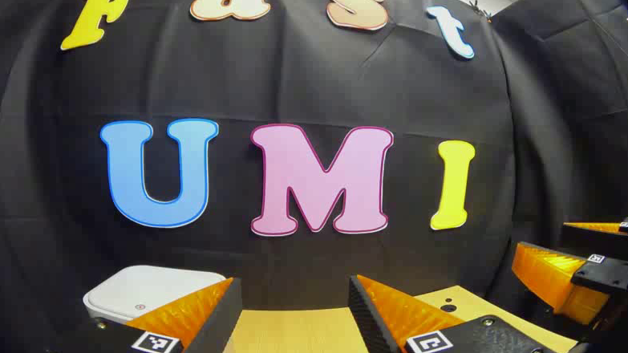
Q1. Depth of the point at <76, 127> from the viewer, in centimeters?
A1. Somewhere near 49.0 cm.

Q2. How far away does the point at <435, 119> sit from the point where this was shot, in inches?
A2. Approximately 26.6 in.

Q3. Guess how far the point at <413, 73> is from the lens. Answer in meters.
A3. The point at <413, 73> sits about 0.664 m away.

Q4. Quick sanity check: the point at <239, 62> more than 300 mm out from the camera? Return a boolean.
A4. true

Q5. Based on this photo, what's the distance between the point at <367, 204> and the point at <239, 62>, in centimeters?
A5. Straight line: 54.2 cm.

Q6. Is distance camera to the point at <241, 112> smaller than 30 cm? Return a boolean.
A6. false

